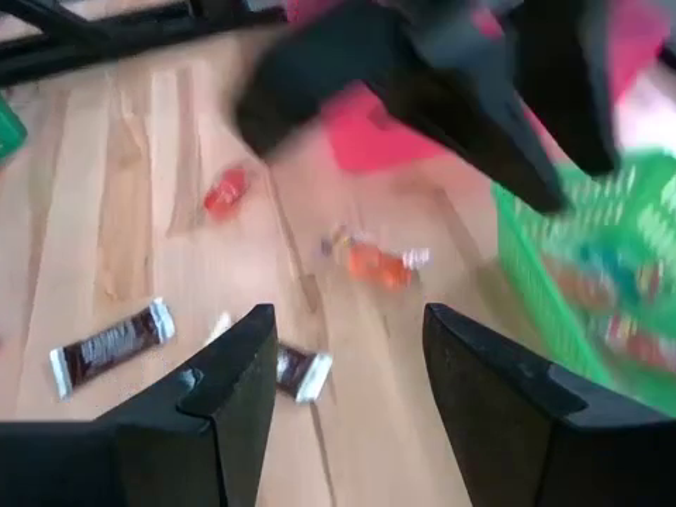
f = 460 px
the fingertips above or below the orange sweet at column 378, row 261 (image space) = below
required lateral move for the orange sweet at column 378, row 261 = right
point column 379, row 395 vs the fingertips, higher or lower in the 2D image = lower
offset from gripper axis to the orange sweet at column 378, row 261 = right: 2.9 cm and down: 5.8 cm
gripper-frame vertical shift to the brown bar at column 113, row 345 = down: 10.0 cm
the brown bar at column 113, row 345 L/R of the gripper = left
